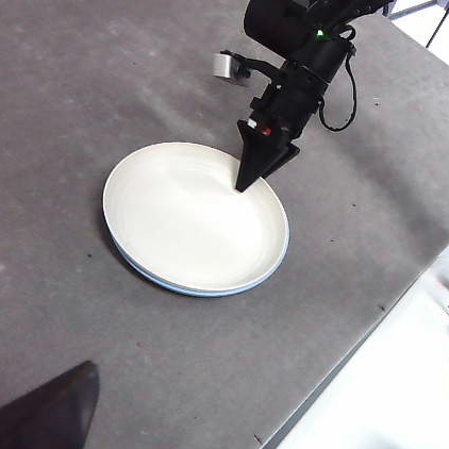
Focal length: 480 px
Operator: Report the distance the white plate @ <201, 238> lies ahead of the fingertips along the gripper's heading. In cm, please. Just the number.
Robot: 41
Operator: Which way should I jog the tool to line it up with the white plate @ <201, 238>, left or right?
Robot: left
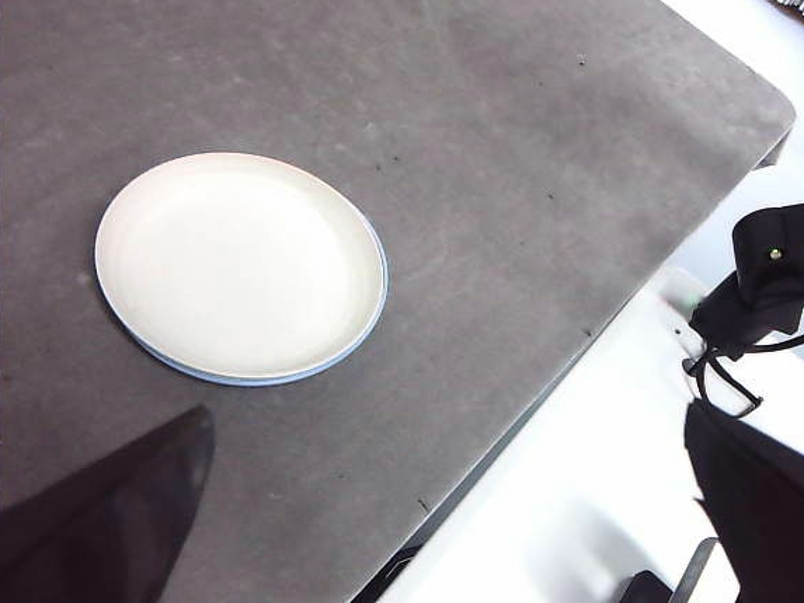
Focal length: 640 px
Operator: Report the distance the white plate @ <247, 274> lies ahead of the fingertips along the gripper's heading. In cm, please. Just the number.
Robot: 36
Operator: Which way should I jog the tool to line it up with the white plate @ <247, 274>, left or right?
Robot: left
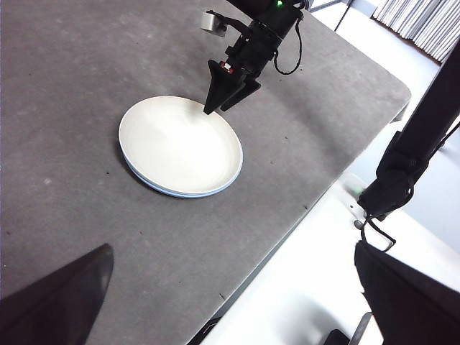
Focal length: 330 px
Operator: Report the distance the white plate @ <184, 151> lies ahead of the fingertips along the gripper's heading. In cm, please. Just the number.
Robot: 43
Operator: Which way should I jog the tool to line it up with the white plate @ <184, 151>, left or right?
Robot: left
